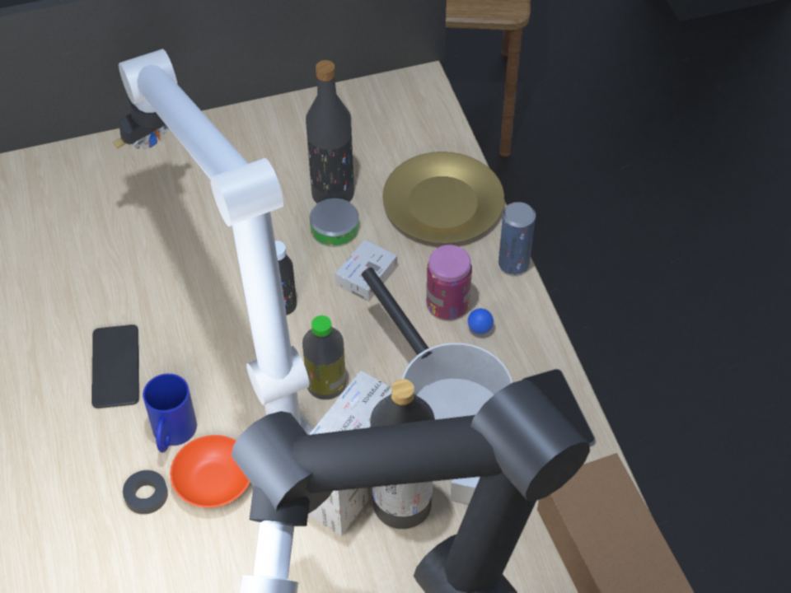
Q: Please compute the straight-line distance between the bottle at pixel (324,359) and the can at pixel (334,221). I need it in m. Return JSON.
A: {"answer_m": 0.35}
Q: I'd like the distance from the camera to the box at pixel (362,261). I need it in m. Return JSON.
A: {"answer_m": 2.21}
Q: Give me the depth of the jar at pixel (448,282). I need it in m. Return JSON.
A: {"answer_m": 2.10}
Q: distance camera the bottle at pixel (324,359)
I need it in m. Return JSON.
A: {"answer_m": 2.00}
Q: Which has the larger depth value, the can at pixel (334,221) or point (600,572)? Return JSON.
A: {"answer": "can at pixel (334,221)"}
